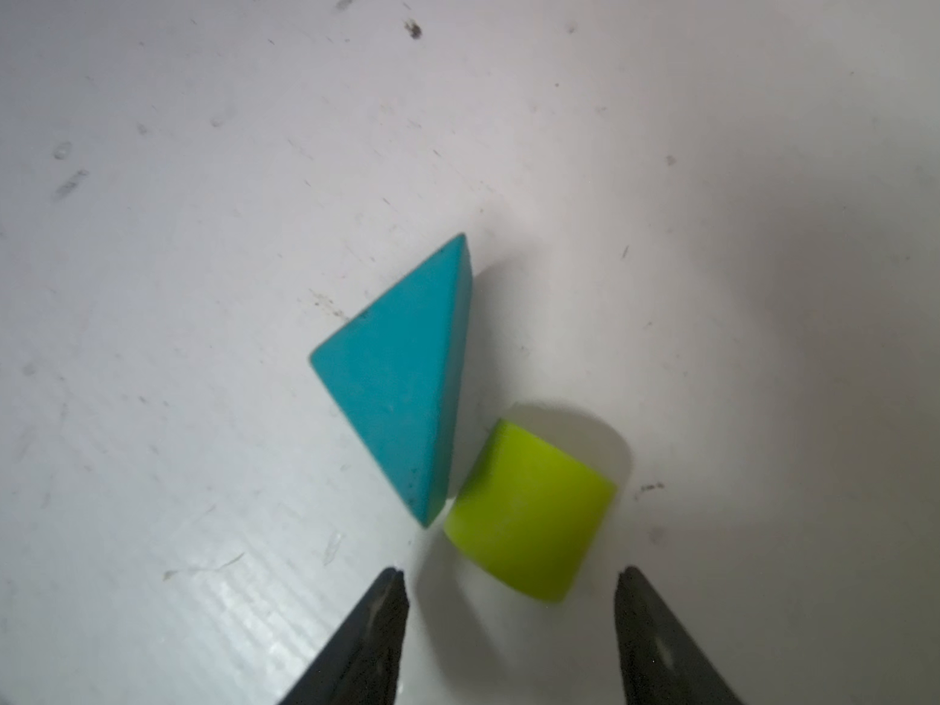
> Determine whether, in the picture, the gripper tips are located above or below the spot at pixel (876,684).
The gripper tips appear above the spot at pixel (876,684) in the picture.
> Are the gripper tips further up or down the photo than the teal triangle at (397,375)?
In the photo, the gripper tips appear further down.
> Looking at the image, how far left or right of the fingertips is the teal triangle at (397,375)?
That's 1 inch to the left.
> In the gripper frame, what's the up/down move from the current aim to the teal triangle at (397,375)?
Should be 2 inches up.
